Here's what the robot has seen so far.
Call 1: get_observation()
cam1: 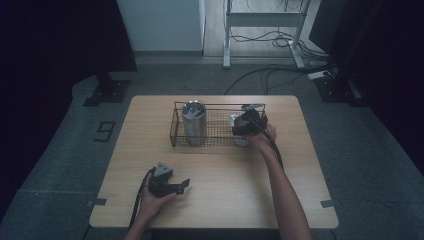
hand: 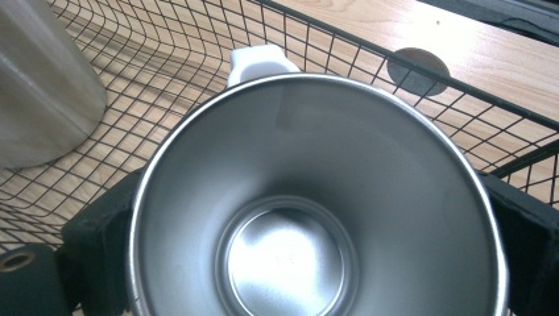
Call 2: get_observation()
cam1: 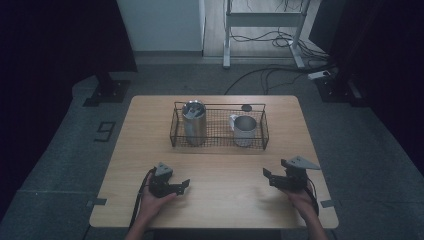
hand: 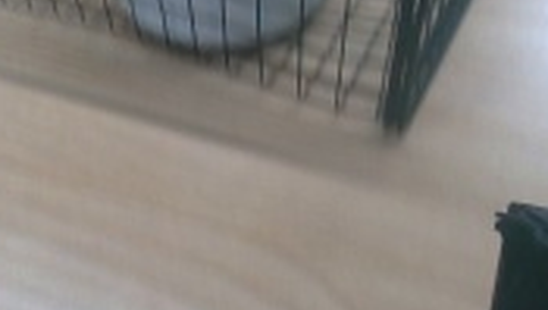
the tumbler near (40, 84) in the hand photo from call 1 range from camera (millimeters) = 149
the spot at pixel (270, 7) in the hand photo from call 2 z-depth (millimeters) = 241
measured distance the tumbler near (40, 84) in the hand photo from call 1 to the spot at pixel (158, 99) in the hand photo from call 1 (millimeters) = 67
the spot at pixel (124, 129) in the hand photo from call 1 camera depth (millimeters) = 192
